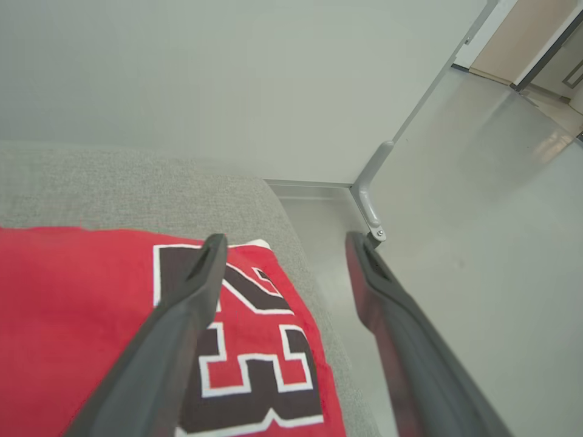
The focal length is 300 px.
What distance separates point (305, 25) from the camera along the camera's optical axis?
1.746 ft

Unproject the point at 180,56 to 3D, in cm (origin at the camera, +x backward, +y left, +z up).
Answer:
(-50.0, 19.2, 28.0)

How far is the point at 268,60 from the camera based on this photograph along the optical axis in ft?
1.83

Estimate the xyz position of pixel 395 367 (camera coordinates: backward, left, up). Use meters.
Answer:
(-0.069, -0.024, -0.034)

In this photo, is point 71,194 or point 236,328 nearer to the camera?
point 236,328

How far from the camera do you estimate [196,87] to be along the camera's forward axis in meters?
0.55

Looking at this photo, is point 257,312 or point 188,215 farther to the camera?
point 188,215

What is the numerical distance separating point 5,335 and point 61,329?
0.02 m

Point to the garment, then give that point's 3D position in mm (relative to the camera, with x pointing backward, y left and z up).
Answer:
(38,328), at (-113, 103, -45)

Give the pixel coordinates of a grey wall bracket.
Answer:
[364, 196]

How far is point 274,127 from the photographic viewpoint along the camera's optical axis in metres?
0.68

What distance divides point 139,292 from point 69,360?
0.118 feet

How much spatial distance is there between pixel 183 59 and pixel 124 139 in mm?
202

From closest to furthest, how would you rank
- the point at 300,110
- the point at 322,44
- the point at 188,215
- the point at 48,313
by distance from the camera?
1. the point at 48,313
2. the point at 188,215
3. the point at 322,44
4. the point at 300,110

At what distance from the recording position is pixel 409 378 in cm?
6.4

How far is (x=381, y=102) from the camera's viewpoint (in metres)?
0.72

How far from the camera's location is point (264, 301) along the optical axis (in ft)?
0.54

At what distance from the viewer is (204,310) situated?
8.2cm

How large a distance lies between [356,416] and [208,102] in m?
0.56
